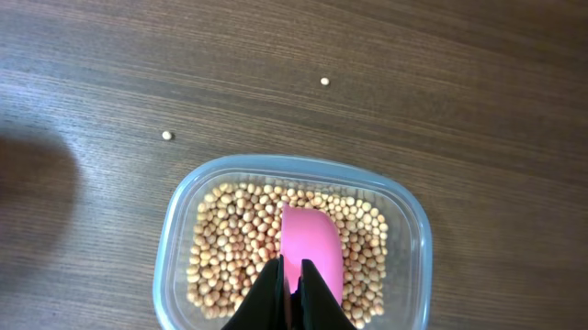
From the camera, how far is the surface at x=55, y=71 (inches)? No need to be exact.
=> ~10in
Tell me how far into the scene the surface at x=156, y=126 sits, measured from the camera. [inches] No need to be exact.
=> ~10in
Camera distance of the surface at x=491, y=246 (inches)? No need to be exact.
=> ~10in
